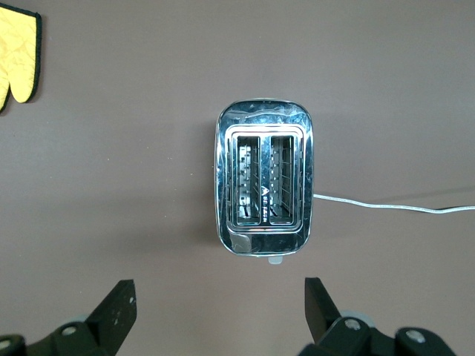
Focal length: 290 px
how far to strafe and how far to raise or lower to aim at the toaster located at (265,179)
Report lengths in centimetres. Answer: 5.5cm right and 2.6cm up
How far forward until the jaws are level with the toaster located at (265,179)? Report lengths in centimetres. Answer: 29.6cm
